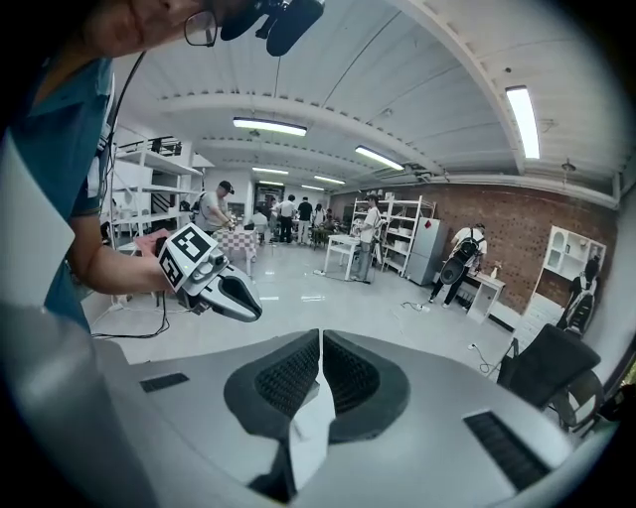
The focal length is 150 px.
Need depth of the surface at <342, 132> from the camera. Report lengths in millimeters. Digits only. 2707
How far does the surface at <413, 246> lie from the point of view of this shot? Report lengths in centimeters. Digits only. 372.7
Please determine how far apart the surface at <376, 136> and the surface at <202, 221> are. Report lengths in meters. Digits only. 3.875
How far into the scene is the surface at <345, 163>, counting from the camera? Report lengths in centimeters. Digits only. 471.0
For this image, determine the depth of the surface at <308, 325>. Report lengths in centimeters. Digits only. 185.4
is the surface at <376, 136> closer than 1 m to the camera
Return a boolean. False
